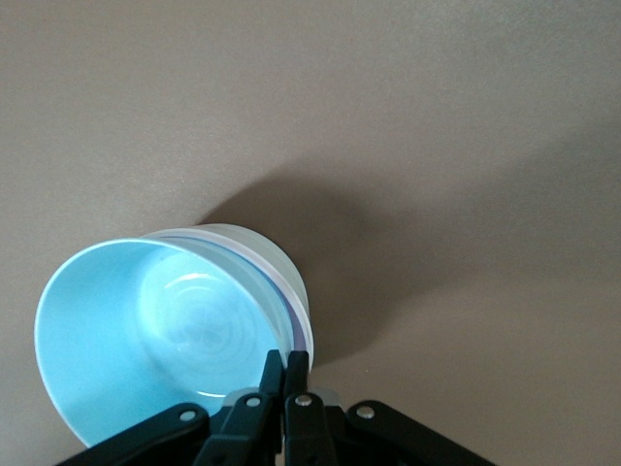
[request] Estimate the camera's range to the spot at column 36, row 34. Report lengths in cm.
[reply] 19.7
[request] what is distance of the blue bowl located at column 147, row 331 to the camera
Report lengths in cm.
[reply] 20.2
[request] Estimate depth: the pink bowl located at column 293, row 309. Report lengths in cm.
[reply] 17.0
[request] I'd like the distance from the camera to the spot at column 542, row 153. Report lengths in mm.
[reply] 176
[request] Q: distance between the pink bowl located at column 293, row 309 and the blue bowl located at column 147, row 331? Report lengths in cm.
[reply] 8.9
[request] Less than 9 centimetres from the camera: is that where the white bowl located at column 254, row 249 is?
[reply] No
